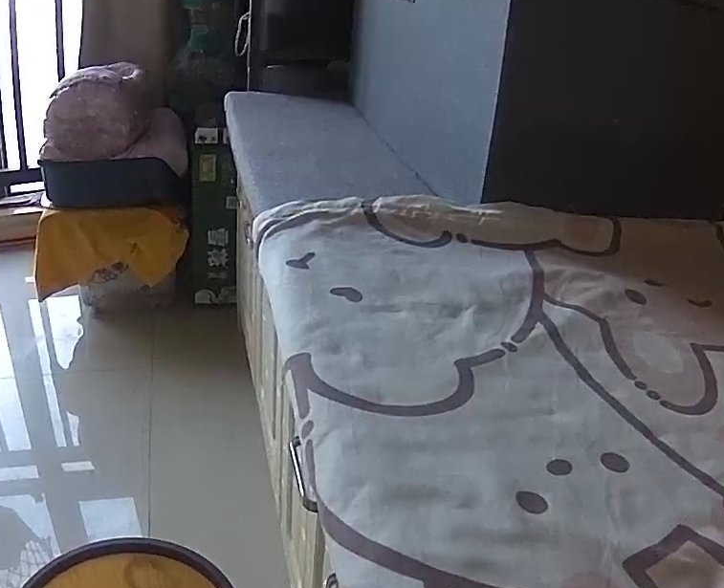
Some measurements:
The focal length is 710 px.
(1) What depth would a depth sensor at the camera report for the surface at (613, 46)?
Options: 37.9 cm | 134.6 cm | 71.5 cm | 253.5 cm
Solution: 71.5 cm
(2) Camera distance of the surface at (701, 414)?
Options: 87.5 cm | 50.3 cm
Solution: 50.3 cm
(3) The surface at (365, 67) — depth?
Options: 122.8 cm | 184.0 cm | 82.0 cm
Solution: 122.8 cm
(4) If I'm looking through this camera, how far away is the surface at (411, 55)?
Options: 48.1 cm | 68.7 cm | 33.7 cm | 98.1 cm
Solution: 98.1 cm
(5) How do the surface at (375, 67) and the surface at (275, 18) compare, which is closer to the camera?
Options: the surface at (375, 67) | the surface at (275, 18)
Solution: the surface at (375, 67)
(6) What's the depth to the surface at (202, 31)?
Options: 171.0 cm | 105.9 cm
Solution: 171.0 cm
